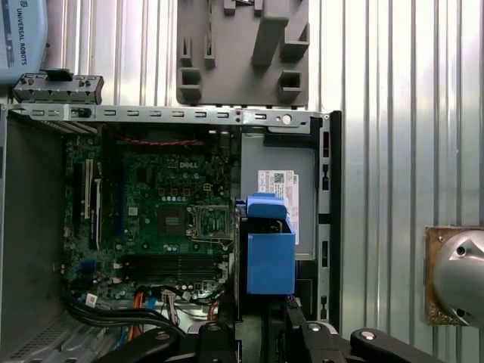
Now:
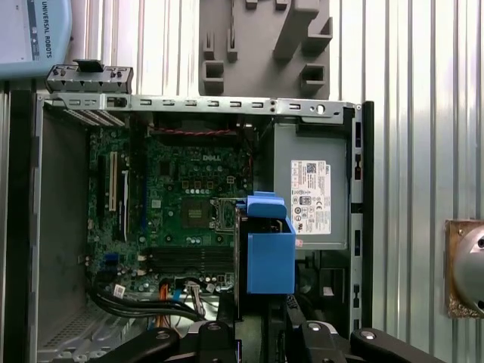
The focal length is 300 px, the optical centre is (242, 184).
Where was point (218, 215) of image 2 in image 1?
[194, 222]
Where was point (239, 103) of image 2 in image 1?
[204, 114]
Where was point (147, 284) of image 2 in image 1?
[123, 292]
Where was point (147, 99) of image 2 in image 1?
[111, 109]
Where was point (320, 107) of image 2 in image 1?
[286, 117]
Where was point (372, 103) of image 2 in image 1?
[340, 112]
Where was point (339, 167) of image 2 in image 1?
[307, 177]
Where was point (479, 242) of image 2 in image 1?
[458, 249]
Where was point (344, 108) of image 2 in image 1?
[311, 118]
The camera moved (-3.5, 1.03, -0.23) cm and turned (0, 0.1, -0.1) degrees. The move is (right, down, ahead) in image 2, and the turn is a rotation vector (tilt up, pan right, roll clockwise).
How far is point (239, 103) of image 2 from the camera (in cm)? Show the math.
In image 1: (204, 114)
Lens distortion: small
With the camera's turn undone = (204, 114) rotated by (0, -0.1, 0.1) degrees = (204, 114)
Disparity in x = 204 - 239 = -35 px
Pixels from centre = 204 - 242 = -38 px
Depth = (focal length * move right - pixels from centre * move ahead) / disparity = (300 * (-3.5) - (-38) * (-0.23)) / (-35) = (-1050 - 8.74) / (-35) = -1058.74 / (-35) = 30.2 cm
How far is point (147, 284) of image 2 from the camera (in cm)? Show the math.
In image 1: (123, 292)
Lens distortion: small
With the camera's turn undone = (123, 292) rotated by (0, -0.1, 0.1) degrees = (122, 292)
Disparity in x = 122 - 147 = -25 px
Pixels from centre = 122 - 242 = -120 px
Depth = (focal length * move right - pixels from centre * move ahead) / disparity = (300 * (-3.5) - (-120) * (-0.23)) / (-25) = (-1050 - 27.6) / (-25) = -1077.6 / (-25) = 43.1 cm
